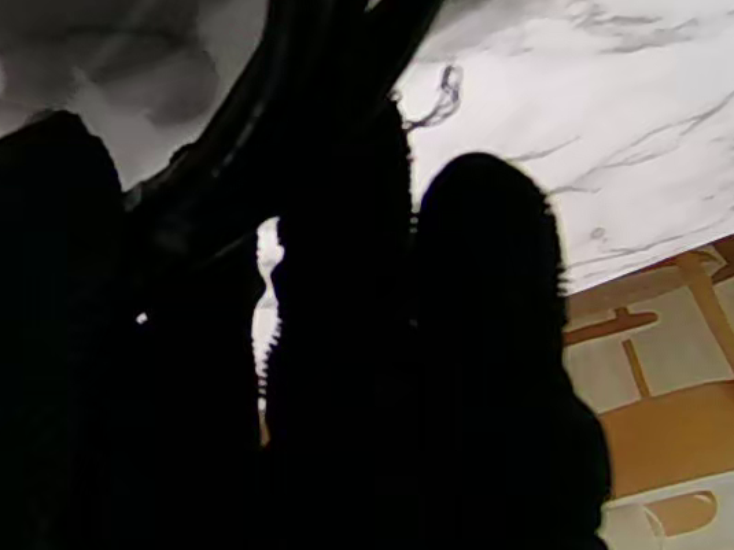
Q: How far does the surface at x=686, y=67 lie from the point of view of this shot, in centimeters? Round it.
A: 18 centimeters
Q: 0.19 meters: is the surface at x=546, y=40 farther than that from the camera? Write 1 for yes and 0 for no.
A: 0
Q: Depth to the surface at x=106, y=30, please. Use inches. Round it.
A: 4 inches
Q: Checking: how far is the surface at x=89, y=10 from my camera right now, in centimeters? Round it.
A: 9 centimeters
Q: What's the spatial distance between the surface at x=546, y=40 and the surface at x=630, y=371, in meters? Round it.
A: 0.49 meters
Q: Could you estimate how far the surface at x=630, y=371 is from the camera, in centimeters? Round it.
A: 59 centimeters
